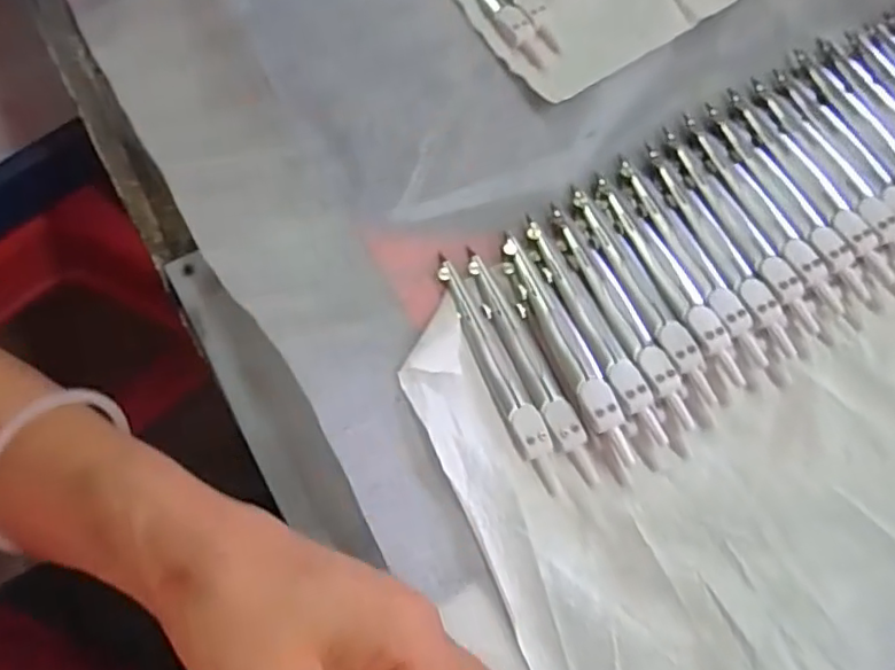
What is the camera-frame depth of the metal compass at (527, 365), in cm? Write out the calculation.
Opposite edges: (468, 256), (597, 483)
Real size across the view ≈ 12.7 cm
Size in the image = √((597 − 468)² + (483 − 256)²) = 261 px
Focal length ≈ 670 px
Distance from the camera = focal length × real size ÷ size in the image = 670 × 12.7 ÷ 261 = 32.6 cm
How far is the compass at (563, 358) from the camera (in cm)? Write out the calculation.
Opposite edges: (504, 243), (632, 466)
Real size across the view ≈ 12.4 cm
Size in the image = √((632 − 504)² + (466 − 243)²) = 257 px
Distance from the camera = focal length × real size ÷ size in the image = 670 × 12.4 ÷ 257 = 32.3 cm
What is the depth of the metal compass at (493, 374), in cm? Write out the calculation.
Opposite edges: (441, 256), (559, 492)
Real size across the view ≈ 12.8 cm
Size in the image = √((559 − 441)² + (492 − 256)²) = 264 px
Distance from the camera = focal length × real size ÷ size in the image = 670 × 12.8 ÷ 264 = 32.5 cm
